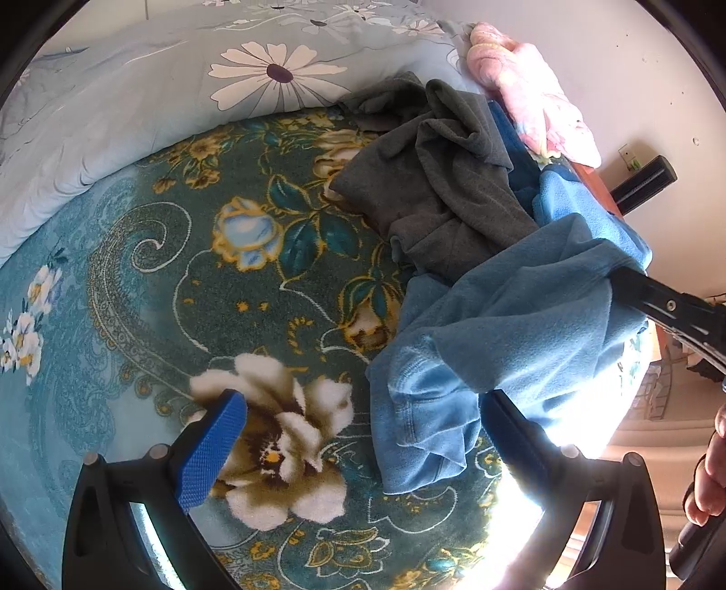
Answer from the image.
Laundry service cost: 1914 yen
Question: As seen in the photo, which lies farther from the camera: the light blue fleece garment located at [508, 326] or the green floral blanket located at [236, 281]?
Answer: The green floral blanket.

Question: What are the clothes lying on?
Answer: They are lying on a bed covered with a flower-patterned blanket.

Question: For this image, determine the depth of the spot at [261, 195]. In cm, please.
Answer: 27.3 centimetres.

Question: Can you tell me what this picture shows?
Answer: A gripper's jaws reach over a bed with a flowery cover, where blue, dark grey and pink fabric items lie crumpled, while another gripper holds part of the blue one.

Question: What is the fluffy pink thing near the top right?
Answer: It is a bundled piece of soft pink fabric with a pale pattern.

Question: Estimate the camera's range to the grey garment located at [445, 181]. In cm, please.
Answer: 24.3 centimetres.

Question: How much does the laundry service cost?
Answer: The laundry service costs 1914 yen.

